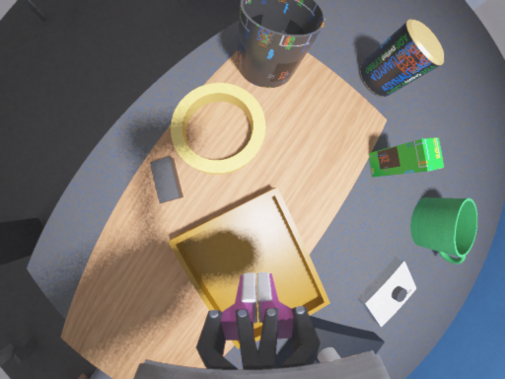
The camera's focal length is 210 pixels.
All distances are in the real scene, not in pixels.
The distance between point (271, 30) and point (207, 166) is 0.19 metres.
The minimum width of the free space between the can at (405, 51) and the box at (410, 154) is 0.09 metres.
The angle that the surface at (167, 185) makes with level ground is 0°.
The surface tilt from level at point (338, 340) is 1°.
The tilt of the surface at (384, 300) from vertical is 90°.
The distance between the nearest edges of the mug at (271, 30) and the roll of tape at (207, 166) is 0.02 metres.
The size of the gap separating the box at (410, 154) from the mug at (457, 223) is 0.08 metres.
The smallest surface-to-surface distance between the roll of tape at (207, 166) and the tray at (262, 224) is 0.04 metres.
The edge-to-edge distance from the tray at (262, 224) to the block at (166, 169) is 0.03 metres.
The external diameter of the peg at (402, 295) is 0.02 metres.
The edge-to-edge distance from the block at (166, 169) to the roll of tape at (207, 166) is 0.01 metres.
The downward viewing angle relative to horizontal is 84°.
